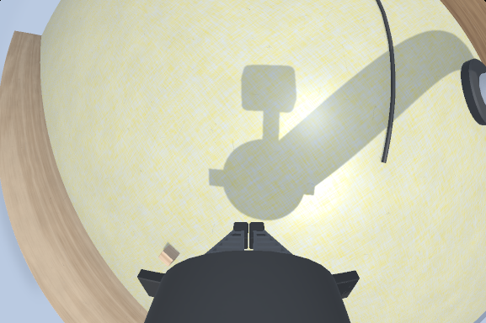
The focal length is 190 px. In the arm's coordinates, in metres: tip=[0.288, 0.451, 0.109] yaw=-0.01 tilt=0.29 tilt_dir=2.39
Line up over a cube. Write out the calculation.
Cube: at (168, 255)
Where the gripper would land: (264, 196)
Offset right in the picture ~ -0.116 m
Offset up in the picture ~ -0.085 m
Picture right, in the arm's axes = (cos(yaw), sin(yaw)) = (cos(-0.01), sin(-0.01)) = (1.000, -0.010)
Picture up, in the arm's axes = (-sin(yaw), cos(yaw)) = (0.010, 1.000)
Move = offset right * picture right + offset up * picture up = -0.116 * (1.000, -0.010) + (-0.085) * (0.010, 1.000) = (-0.117, -0.084) m
New position = tip + move = (0.288, 0.451) + (-0.117, -0.084) = (0.171, 0.367) m
Length of the move = sqrt((-0.117)**2 + (-0.084)**2) = 0.144 m
Lined up already (within 0.02 m)? 0.144 >= 0.02, so no
